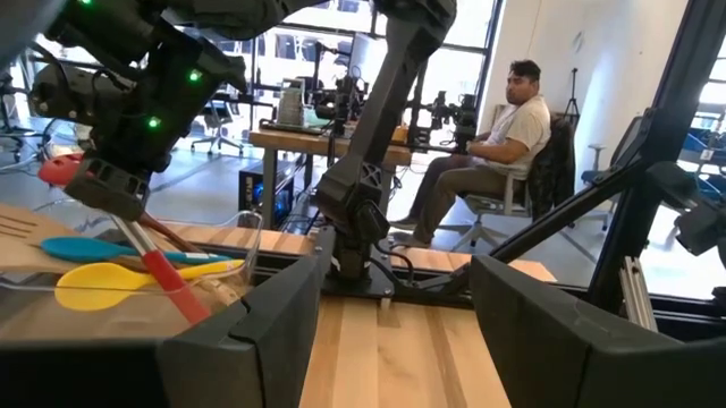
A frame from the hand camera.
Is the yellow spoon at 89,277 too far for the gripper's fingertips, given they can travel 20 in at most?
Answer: No
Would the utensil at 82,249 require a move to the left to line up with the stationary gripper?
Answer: No
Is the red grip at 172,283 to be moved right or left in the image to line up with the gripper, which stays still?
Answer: Right
